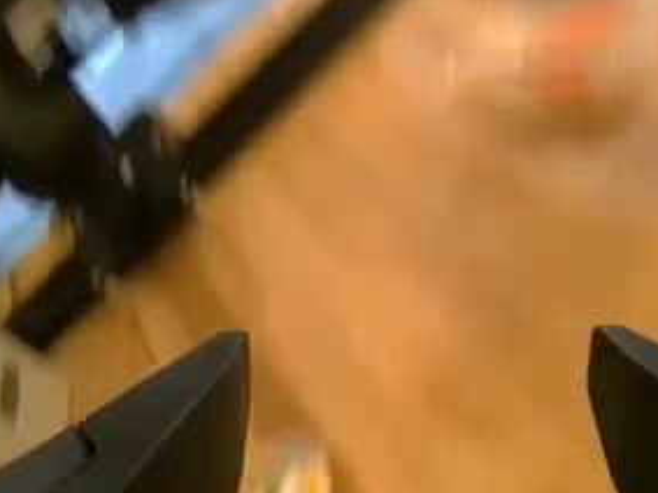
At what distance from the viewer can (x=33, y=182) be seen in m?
0.59

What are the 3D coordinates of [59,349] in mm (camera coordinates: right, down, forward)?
(-237, 91, 673)

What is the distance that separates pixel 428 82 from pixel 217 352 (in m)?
0.48

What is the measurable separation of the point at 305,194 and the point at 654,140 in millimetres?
262

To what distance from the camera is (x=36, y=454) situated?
69 millimetres

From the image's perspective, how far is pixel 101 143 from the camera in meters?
0.63

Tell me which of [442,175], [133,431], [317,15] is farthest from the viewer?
[317,15]

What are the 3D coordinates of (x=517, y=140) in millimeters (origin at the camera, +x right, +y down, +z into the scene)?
(119, -67, 466)

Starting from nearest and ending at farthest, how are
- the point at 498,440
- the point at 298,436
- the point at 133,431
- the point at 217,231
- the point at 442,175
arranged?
1. the point at 133,431
2. the point at 498,440
3. the point at 298,436
4. the point at 442,175
5. the point at 217,231

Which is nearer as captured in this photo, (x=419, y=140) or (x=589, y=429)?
(x=589, y=429)

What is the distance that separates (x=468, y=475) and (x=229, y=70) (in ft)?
1.65

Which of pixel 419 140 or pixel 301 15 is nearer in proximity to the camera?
pixel 419 140

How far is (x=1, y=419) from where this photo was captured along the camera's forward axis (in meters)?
0.53

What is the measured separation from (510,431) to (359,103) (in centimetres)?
31.4

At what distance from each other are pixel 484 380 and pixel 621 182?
0.432 feet

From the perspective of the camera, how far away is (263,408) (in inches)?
18.86

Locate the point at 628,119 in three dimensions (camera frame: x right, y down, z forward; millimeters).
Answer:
(166, -70, 407)

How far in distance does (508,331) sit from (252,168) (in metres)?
0.31

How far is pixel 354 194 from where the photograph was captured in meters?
0.54

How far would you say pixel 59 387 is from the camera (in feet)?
2.00

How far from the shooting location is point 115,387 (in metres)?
0.59

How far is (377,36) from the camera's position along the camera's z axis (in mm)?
632

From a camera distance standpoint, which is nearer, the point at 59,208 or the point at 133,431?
the point at 133,431
